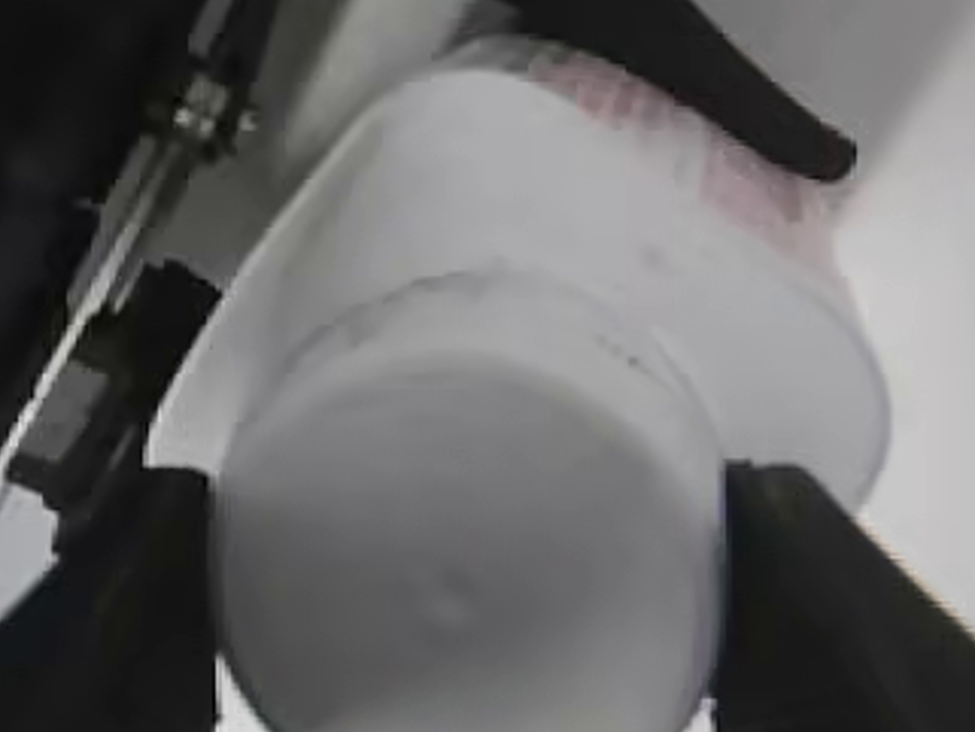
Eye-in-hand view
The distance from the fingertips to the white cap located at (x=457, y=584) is 1.6 cm.
